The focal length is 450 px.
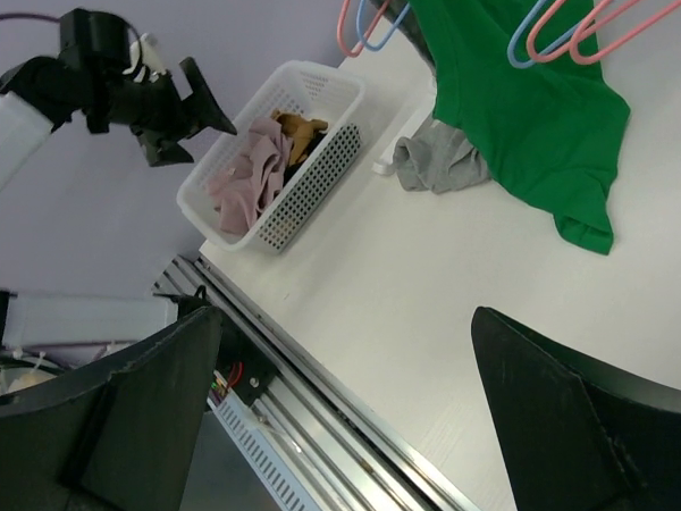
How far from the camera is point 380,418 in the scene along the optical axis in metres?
0.545

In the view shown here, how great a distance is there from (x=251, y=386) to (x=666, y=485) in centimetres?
65.1

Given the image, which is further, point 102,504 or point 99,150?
point 99,150

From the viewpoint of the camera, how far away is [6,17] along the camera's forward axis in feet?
2.038

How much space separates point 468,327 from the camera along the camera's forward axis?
537 millimetres

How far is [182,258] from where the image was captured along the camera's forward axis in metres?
0.929

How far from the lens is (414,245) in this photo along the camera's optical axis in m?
0.632

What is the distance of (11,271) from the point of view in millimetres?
756

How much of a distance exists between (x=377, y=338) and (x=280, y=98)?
20.81 inches

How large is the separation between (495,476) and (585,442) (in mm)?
437

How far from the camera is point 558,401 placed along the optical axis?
0.087m

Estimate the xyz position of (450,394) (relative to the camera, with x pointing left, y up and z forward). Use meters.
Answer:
(-0.128, -0.162, 0.513)

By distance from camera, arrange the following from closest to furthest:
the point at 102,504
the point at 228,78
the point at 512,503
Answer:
the point at 102,504, the point at 512,503, the point at 228,78

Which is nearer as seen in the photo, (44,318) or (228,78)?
(44,318)

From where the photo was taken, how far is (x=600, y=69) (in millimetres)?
572

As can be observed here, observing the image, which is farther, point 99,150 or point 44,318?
point 99,150

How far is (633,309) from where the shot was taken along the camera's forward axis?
0.451 m

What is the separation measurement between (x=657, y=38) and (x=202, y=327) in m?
0.715

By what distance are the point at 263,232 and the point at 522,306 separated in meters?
0.398

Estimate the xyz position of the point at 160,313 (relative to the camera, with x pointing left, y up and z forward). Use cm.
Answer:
(23.8, -7.7, 59.1)

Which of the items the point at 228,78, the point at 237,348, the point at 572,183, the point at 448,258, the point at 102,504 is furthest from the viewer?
the point at 228,78

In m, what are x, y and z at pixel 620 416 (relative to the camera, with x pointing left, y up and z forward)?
(-0.043, -0.025, 0.067)

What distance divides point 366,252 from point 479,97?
0.922ft
